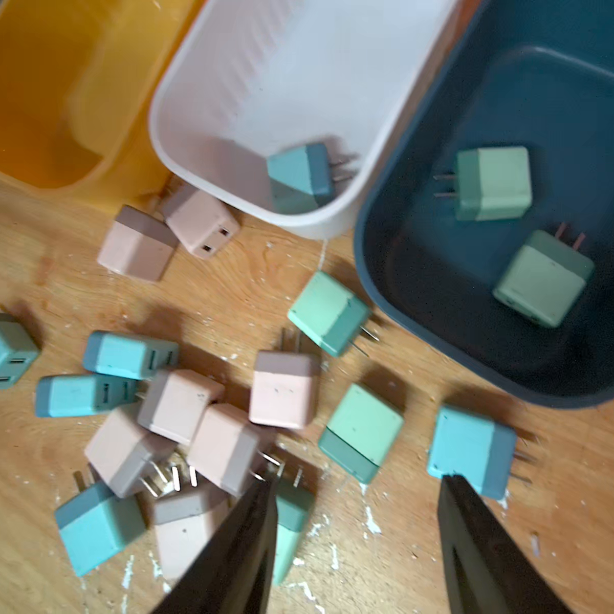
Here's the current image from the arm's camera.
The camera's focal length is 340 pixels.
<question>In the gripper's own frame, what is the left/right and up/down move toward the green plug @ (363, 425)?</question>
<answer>right: 3 mm; down: 76 mm</answer>
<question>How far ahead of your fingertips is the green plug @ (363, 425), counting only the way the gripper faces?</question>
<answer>99 mm</answer>
